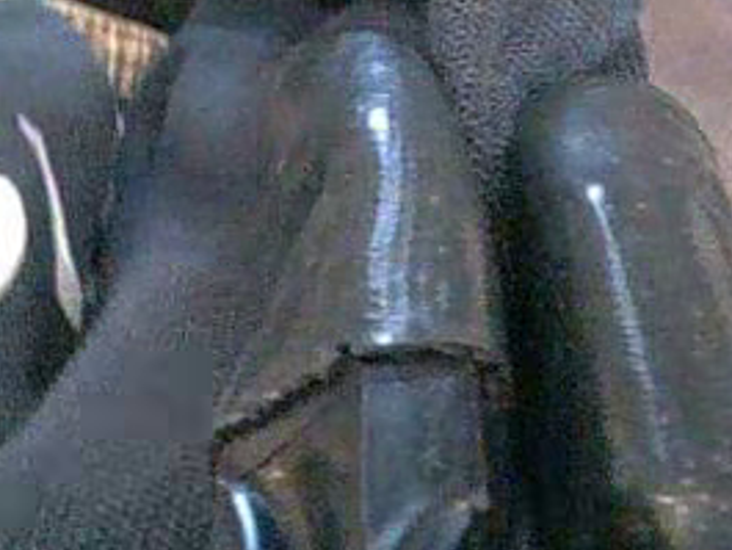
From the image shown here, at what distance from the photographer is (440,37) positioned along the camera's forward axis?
0.09 metres

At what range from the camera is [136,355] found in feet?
0.35

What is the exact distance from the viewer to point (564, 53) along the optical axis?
9.7 centimetres

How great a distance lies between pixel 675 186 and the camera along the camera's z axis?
2.84 inches

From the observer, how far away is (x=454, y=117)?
0.08m

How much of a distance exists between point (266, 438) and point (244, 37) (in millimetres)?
82

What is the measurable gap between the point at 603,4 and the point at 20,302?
0.260 ft

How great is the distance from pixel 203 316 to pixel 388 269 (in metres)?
0.05

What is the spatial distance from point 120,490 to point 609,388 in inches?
1.74

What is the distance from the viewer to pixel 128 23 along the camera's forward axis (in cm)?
31.6

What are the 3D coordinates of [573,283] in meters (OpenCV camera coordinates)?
(0.012, 0.000, 0.067)

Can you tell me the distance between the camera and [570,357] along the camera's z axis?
0.212 feet

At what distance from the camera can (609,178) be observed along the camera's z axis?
0.07 metres

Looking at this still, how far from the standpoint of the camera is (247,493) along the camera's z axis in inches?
2.44

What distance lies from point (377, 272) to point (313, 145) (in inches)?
0.65

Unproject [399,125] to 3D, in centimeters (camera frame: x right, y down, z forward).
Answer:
(0.2, -1.0, 7.3)

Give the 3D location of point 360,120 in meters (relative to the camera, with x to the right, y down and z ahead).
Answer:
(0.000, -0.010, 0.075)
